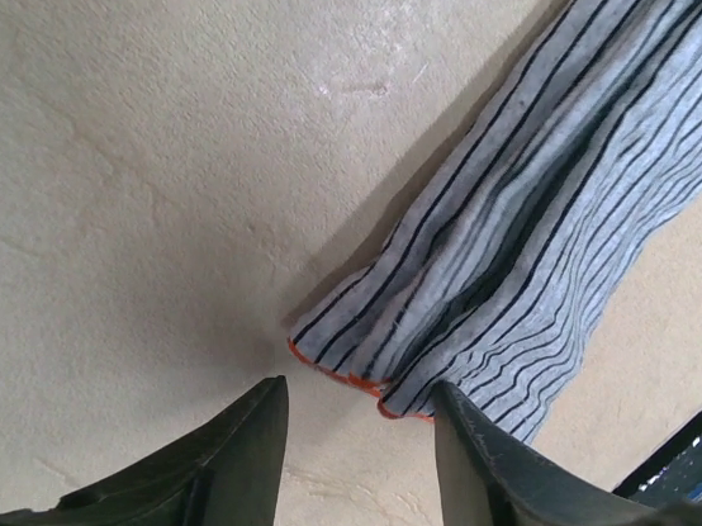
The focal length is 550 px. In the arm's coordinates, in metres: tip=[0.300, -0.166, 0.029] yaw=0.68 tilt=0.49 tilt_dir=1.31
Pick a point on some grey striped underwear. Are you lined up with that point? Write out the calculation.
Grey striped underwear: at (658, 72)
Where the gripper would land: (355, 380)
Gap right in the picture: about 0.084 m
Gap up in the picture: about 0.075 m
Picture right, in the arm's axes = (cos(yaw), sin(yaw)) = (cos(0.68), sin(0.68)) = (0.778, 0.629)
Picture up, in the arm's axes = (-sin(yaw), cos(yaw)) = (-0.629, 0.778)
Move = gap right * picture right + gap up * picture up = 0.084 * (0.778, 0.629) + 0.075 * (-0.629, 0.778) = (0.018, 0.111) m
Target = tip + move = (0.300, -0.166) + (0.018, 0.111) = (0.318, -0.055) m
Length of the move = sqrt(0.018^2 + 0.111^2) = 0.112 m
Lined up (within 0.02 m)? 0.112 >= 0.02, so no
